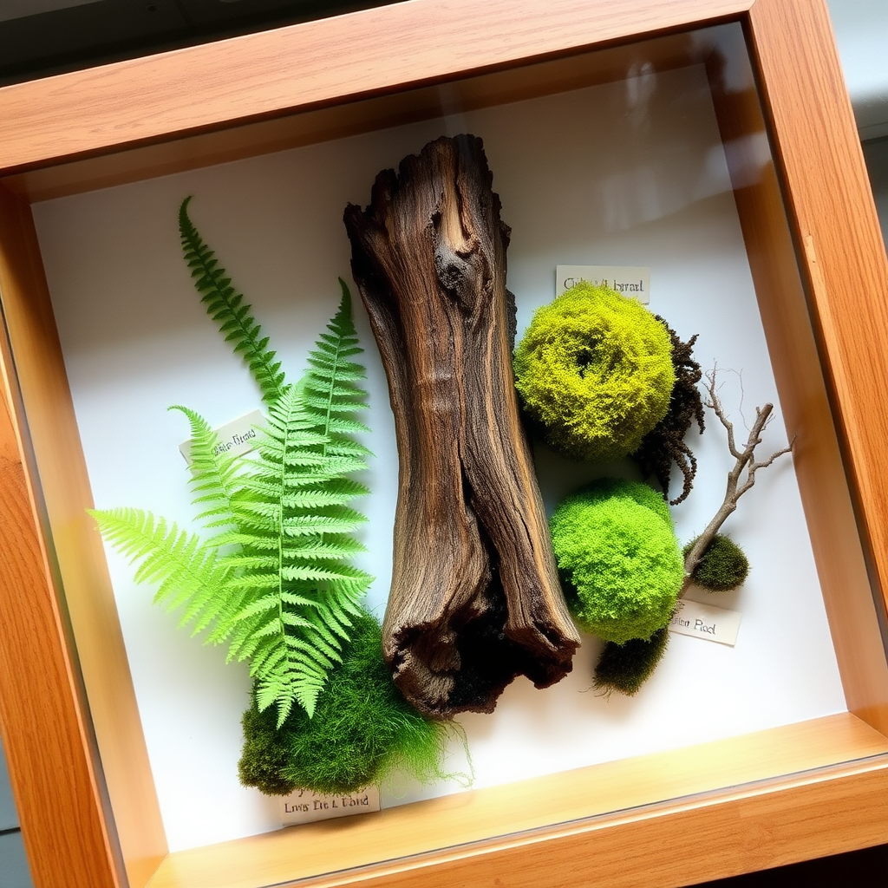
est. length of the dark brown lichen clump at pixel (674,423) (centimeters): 5.9
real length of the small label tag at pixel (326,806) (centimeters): 3.5
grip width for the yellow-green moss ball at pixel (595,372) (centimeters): 5.3
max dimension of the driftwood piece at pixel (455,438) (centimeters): 18.9
